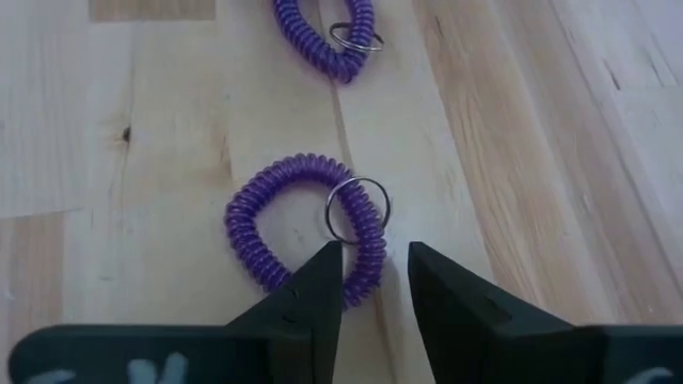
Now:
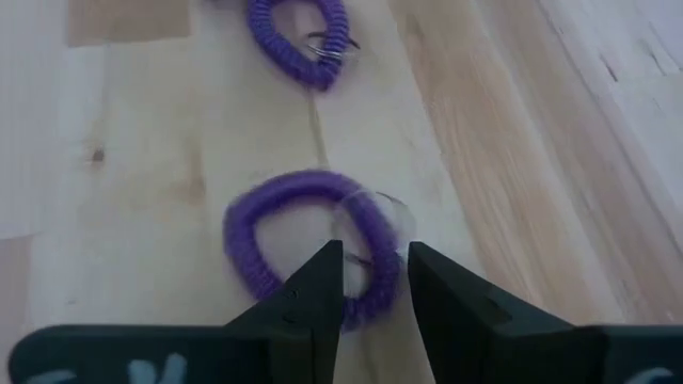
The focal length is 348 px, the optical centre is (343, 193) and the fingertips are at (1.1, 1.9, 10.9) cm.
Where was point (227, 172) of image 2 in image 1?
[253, 157]
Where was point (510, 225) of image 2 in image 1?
[516, 223]
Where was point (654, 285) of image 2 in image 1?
[640, 284]
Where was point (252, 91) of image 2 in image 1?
[277, 78]
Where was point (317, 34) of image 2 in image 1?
[342, 25]
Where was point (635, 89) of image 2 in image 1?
[635, 98]
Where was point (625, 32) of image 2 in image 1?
[629, 41]
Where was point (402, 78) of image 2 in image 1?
[422, 75]
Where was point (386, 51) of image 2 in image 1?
[407, 47]
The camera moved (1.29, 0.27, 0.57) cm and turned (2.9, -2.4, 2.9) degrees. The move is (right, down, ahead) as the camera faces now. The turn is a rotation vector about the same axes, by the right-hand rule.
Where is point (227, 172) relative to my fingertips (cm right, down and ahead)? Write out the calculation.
Match in image 1: (253, 157)
Lens distortion: small
With the camera's turn undone = (253, 157) rotated by (-2.9, 2.4, -2.9) degrees = (267, 179)
Disparity in x = 267 - 227 = 40 px
Pixels from centre = 267 - 343 = -76 px
Depth = (focal length × move right - pixels from centre × move ahead) / disparity = (348 × 1.29 - (-76) × 0.57) / 40 = (448.92 - (-43.32)) / 40 = 492.24 / 40 = 12.3 cm
Right of the camera = (x - centre x) × depth / focal length = (227 - 343) × 12.3 / 348 = -4.1 cm
Down from the camera = (y - centre y) × depth / focal length = (172 - 193) × 12.3 / 348 = -0.7 cm
From the fingertips = (right, down, depth) - fingertips = (-4.1, -0.7, 12.3) - (1.1, 1.9, 10.9) = (-5.2, -2.6, 1.4) cm
Would the fingertips close on that exact spot? no
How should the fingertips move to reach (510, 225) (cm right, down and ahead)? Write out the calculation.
Match in image 1: (516, 223)
Lens distortion: small
With the camera's turn undone = (516, 223) rotated by (-2.9, 2.4, -2.9) degrees = (537, 232)
Disparity in x = 537 - 510 = 27 px
Pixels from centre = 537 - 343 = 194 px
Depth = (focal length × move right - pixels from centre × move ahead) / disparity = (348 × 1.29 - 194 × 0.57) / 27 = (448.92 - 110.58) / 27 = 338.34 / 27 = 12.5 cm
Right of the camera = (x - centre x) × depth / focal length = (510 - 343) × 12.5 / 348 = 6.0 cm
Down from the camera = (y - centre y) × depth / focal length = (225 - 193) × 12.5 / 348 = 1.1 cm
From the fingertips = (right, down, depth) - fingertips = (6.0, 1.1, 12.5) - (1.1, 1.9, 10.9) = (4.9, -0.8, 1.6) cm
Would the fingertips close on that exact spot? no
